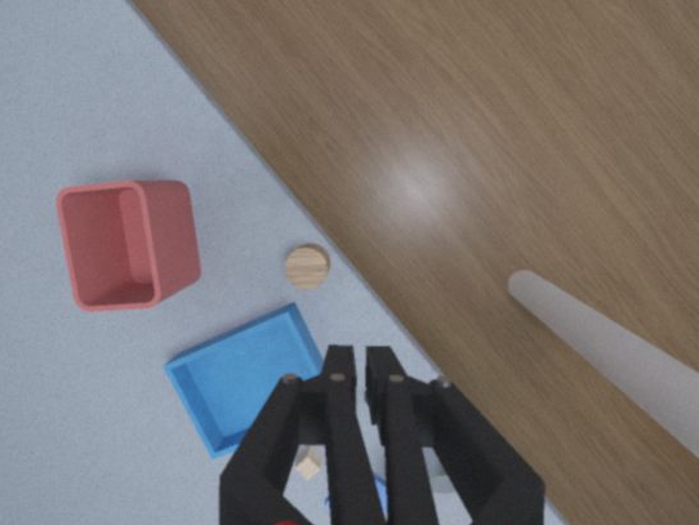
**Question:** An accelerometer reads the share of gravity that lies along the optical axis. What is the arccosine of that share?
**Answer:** about 14 degrees

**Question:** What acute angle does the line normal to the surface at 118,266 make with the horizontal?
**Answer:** about 0 degrees

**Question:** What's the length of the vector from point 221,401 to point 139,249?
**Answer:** about 21 cm

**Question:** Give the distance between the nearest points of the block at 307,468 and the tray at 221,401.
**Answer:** about 4 cm

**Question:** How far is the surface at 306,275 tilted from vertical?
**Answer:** about 90 degrees

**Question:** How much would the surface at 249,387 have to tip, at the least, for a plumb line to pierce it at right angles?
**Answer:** about 0 degrees

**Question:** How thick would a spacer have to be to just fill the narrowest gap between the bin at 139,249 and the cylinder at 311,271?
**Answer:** about 11 cm

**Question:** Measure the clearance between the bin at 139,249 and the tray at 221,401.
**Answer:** about 7 cm

